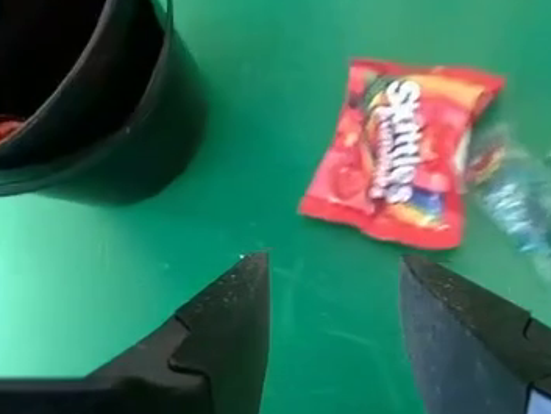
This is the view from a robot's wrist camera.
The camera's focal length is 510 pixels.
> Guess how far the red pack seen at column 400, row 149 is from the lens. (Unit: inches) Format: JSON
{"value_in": 9.4}
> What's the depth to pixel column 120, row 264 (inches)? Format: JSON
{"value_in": 11.3}
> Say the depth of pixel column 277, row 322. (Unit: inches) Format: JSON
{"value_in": 9.9}
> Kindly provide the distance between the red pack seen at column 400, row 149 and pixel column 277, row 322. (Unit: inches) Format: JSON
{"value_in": 4.1}
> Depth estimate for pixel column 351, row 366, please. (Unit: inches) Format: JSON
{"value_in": 9.3}
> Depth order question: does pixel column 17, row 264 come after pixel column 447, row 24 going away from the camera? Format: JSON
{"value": true}
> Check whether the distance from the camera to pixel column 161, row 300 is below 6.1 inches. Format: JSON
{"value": false}
